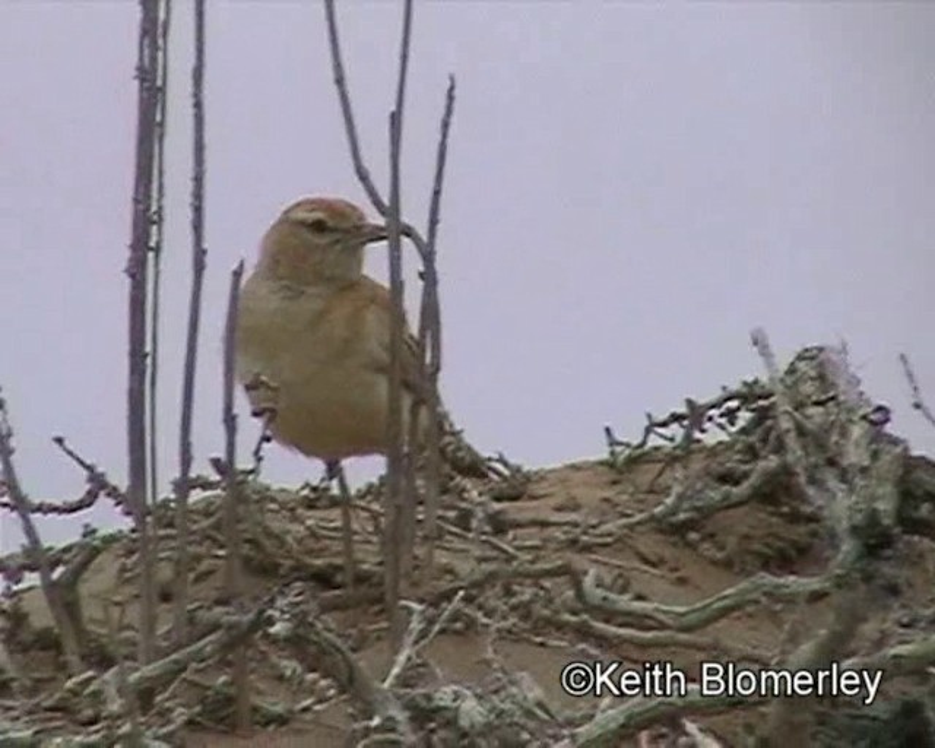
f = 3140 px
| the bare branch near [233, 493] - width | 0.4 centimetres |
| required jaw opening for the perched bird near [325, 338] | 6.3 centimetres |
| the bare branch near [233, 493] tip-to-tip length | 14.6 centimetres |
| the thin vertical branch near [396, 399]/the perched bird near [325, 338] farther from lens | the perched bird |
